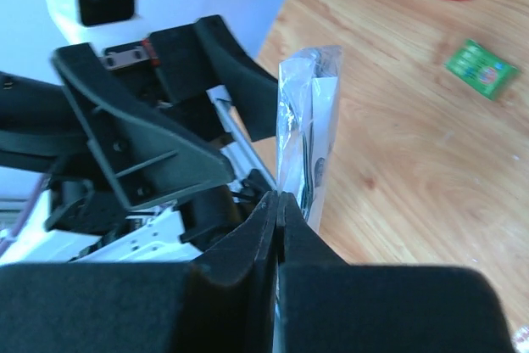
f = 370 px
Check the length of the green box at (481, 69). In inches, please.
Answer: about 2.2 in
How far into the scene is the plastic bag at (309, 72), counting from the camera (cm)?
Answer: about 14.0 cm
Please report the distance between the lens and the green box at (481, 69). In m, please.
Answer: about 0.340 m
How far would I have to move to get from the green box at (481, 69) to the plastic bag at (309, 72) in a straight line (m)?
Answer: about 0.267 m
